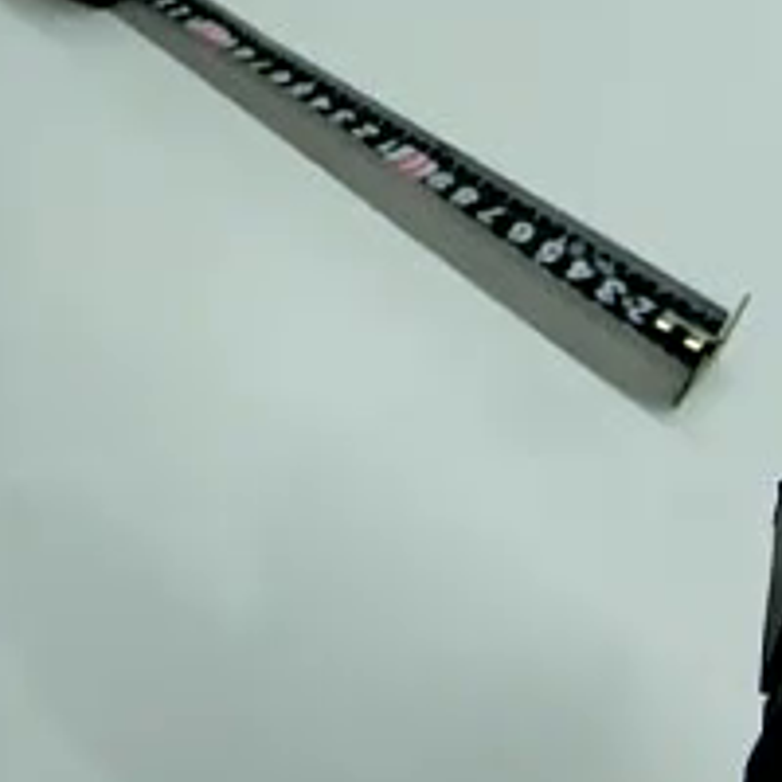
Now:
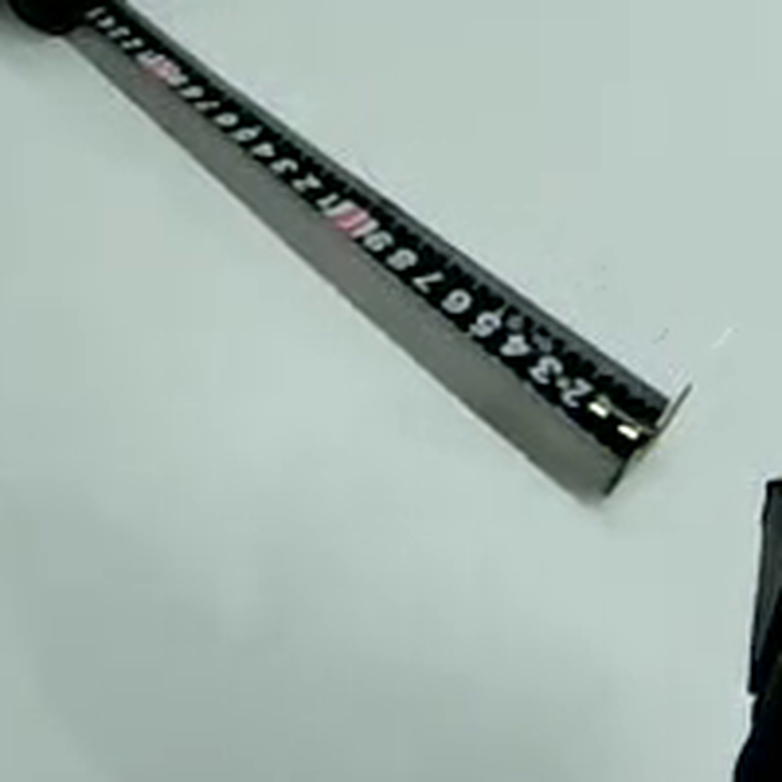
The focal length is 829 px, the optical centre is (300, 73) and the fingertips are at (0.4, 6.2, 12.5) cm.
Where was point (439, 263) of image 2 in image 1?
[501, 199]
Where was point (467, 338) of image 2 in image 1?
[533, 264]
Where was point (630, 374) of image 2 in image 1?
[689, 291]
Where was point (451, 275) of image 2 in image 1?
[513, 209]
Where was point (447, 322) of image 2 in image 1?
[513, 250]
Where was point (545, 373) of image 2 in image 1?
[610, 293]
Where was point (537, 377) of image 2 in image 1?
[603, 297]
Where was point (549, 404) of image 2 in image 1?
[616, 320]
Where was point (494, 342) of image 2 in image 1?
[559, 267]
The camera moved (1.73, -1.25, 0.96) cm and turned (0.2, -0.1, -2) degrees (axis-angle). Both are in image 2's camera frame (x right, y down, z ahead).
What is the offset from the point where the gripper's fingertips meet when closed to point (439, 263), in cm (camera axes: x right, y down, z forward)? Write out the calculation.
In image 1: (501, 199)
Lens distortion: small
With the camera's turn undone = (501, 199) rotated by (-0.2, 0.1, 2) degrees = (498, 209)
Disparity in x = 498 - 439 = 59 px
Pixels from centre = 498 - 300 = 198 px
Depth = (focal length * move right - pixels from centre * move ahead) / disparity = (829 * 1.73 - 198 * 0.96) / 59 = (1434.17 - 190.08) / 59 = 1244.09 / 59 = 21.1 cm
Right of the camera: about 3.6 cm
Down from the camera: about 5.0 cm
Offset = (right, down, depth) - fingertips = (3.6, 5.0, 21.1) - (0.4, 6.2, 12.5) = (3.2, -1.2, 8.6) cm
Between the fingers? no
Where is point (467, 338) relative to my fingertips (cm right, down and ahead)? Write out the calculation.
In image 1: (533, 264)
Lens distortion: noticeable, but triangulation still works here
With the camera's turn undone = (533, 264) rotated by (-0.2, 0.1, 2) degrees = (528, 275)
Disparity in y = 275 - 338 = -63 px
Pixels from centre = 275 - 73 = 202 px
Depth = (focal length * move down - pixels from centre * move ahead) / disparity = (829 * (-1.25) - 202 * 0.96) / (-63) = (-1036.25 - 193.92) / (-63) = -1230.17 / (-63) = 19.5 cm
Right of the camera: about 4.1 cm
Down from the camera: about 6.6 cm
Offset = (right, down, depth) - fingertips = (4.1, 6.6, 19.5) - (0.4, 6.2, 12.5) = (3.7, 0.4, 7.0) cm
Between the fingers? no
